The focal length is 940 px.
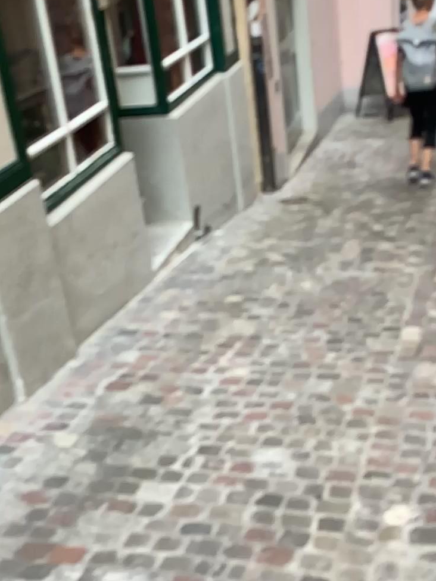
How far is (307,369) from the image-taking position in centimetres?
391

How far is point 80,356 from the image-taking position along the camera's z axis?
167 inches

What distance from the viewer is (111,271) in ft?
15.8

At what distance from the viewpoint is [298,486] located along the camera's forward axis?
3.00m

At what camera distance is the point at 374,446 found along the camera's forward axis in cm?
323

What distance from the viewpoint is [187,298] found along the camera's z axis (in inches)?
195

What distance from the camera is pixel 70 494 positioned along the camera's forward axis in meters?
3.03

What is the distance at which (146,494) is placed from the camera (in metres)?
3.00
